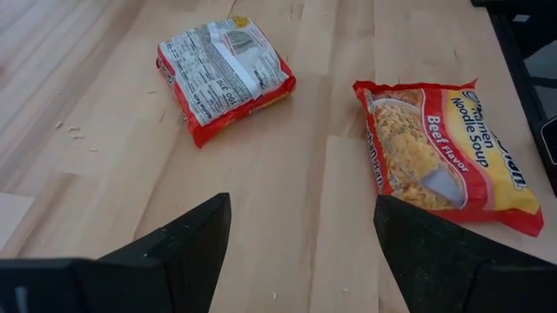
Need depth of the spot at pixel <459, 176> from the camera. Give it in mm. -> 198 mm
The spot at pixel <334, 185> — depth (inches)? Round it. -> 9 in
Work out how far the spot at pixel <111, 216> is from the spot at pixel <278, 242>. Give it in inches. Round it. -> 5 in
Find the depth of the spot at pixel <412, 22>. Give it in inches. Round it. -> 14 in
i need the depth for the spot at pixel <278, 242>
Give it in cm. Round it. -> 21 cm
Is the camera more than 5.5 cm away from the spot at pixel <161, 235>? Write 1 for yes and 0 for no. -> 1
